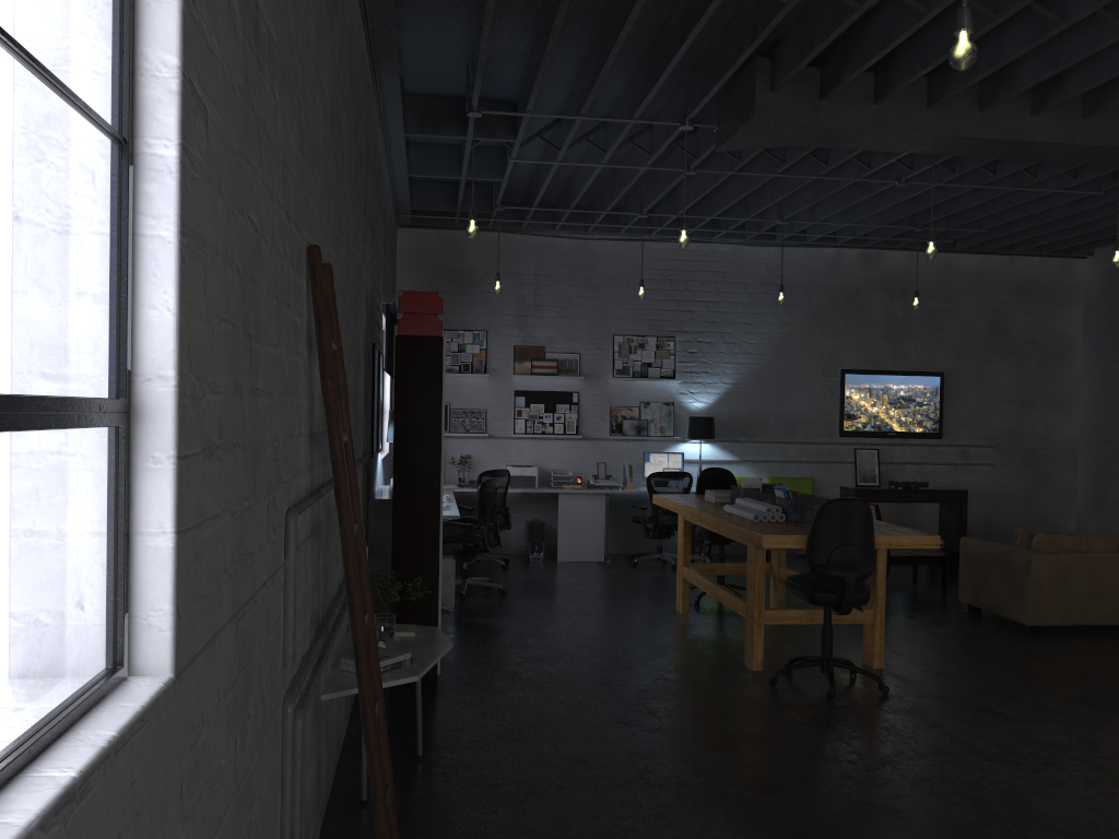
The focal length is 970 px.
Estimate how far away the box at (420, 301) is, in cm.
569.8
